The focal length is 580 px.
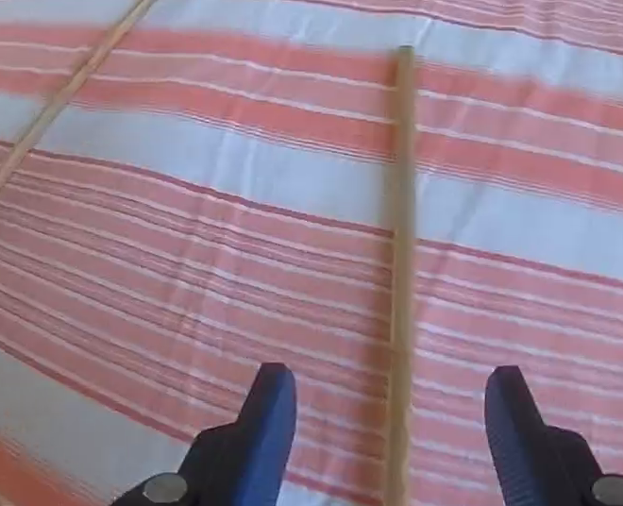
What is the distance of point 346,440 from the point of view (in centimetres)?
15.6

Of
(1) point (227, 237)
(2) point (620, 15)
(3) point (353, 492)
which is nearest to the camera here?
(3) point (353, 492)

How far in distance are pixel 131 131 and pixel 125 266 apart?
0.064m

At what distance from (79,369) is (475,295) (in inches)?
5.11

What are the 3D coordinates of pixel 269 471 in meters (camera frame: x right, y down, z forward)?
(-0.008, 0.038, 0.096)

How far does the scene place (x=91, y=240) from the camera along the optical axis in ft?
0.673

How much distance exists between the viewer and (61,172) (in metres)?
0.226

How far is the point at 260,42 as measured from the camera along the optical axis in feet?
0.798

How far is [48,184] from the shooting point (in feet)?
0.737

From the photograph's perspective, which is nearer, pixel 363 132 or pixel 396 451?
pixel 396 451

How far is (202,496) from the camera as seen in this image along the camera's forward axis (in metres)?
0.081

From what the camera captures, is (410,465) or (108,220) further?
(108,220)

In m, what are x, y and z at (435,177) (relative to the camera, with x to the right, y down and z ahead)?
(0.042, -0.026, 0.194)

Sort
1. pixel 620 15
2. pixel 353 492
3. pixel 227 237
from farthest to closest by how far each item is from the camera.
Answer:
pixel 620 15 → pixel 227 237 → pixel 353 492

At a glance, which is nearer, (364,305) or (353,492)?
(353,492)

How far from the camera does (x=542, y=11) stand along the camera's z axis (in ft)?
0.750

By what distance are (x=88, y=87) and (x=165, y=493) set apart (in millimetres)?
220

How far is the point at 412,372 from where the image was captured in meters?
0.162

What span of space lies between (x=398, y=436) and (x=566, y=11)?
197 mm

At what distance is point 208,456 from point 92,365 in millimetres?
105

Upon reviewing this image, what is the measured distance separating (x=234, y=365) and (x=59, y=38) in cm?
21.4

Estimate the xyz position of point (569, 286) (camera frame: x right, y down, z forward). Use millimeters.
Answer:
(79, 11, 166)

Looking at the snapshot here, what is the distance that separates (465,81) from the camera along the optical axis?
0.701 feet
